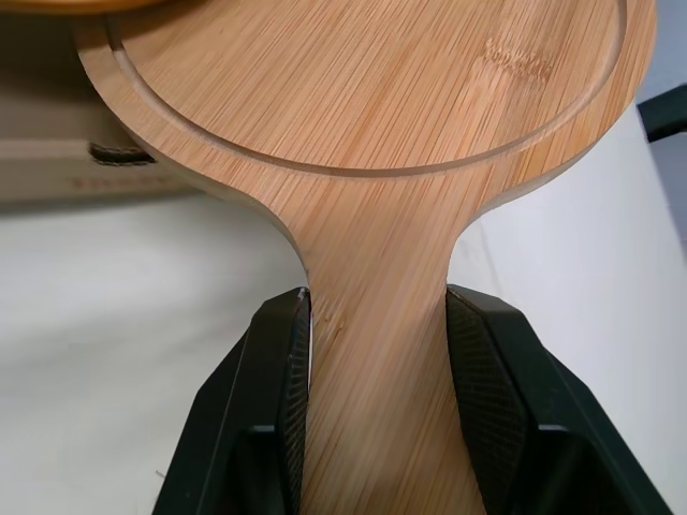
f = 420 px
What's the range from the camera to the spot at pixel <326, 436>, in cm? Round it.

about 8 cm

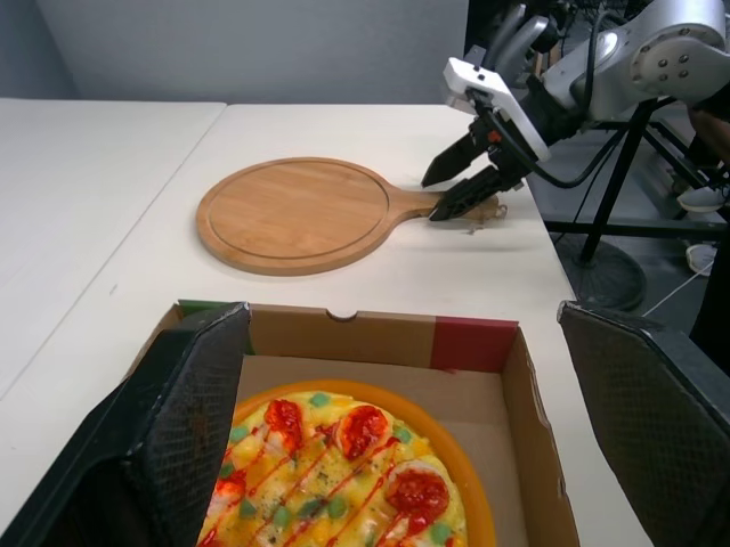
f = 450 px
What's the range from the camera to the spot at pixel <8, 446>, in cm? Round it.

about 27 cm

